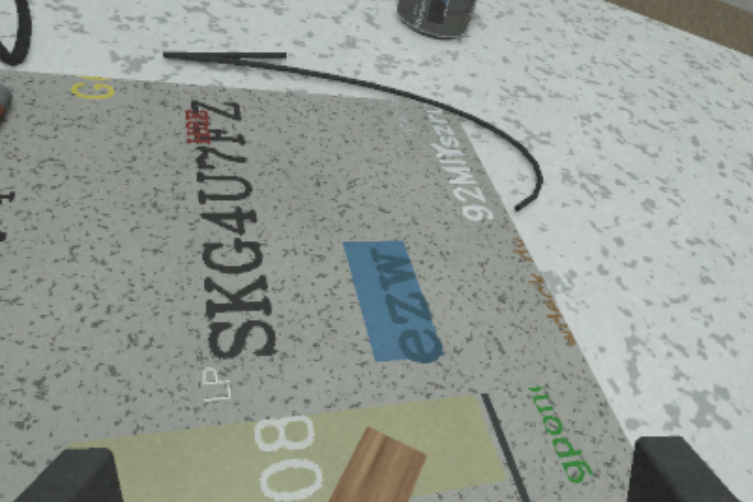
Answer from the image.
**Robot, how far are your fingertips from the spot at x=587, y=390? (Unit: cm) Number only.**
14.8

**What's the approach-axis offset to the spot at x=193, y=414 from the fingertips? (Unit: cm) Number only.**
7.7

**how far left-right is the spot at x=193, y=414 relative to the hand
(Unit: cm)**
left: 6.1

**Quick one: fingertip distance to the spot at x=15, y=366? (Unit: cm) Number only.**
14.0

